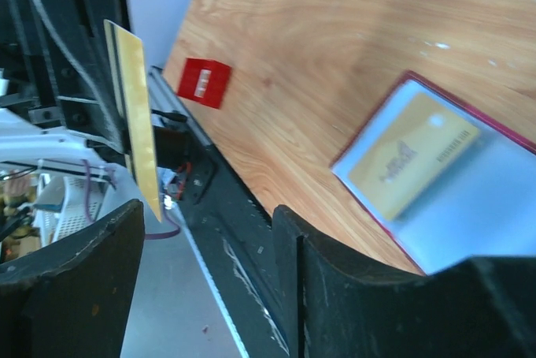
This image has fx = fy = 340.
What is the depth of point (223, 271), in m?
0.418
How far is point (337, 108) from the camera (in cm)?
32.1
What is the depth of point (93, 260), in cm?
8.8
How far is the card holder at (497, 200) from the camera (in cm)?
21.8
